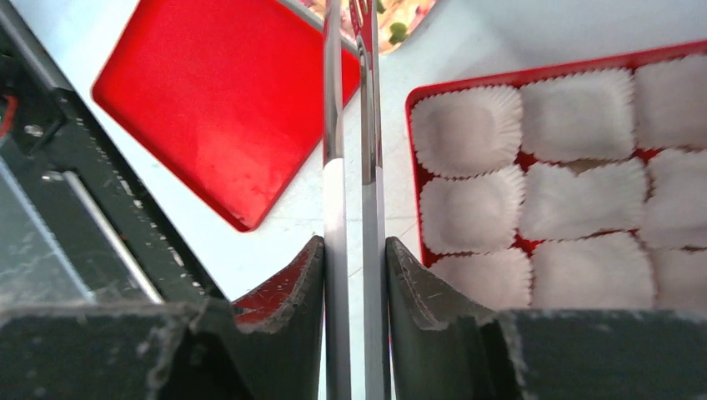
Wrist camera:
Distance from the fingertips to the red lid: 30 centimeters.
